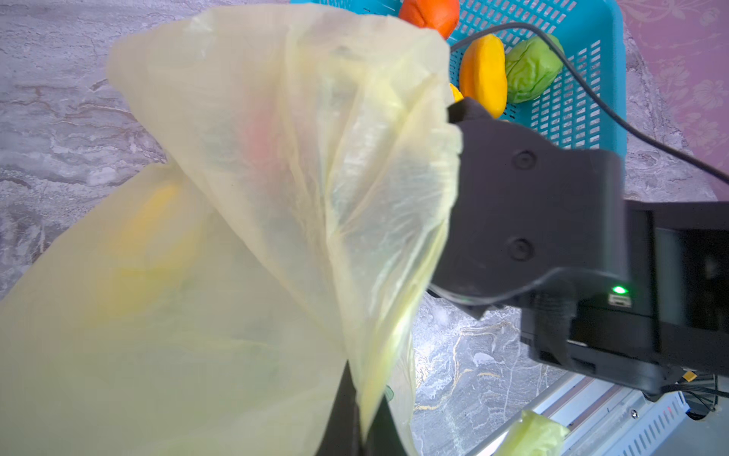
So how far away from us is the spot at (581, 119) in this picture? Give it in centimetres. Just the number.

31.0

In this image, which is closer: the spot at (430, 440) or the spot at (601, 157)?

spot at (601, 157)

please estimate depth for the spot at (471, 421)
Give it in centimetres. Just the number.

29.0

What's the distance from my viewpoint to the spot at (139, 135)? Give it in centimetres. Just the number.

26.2

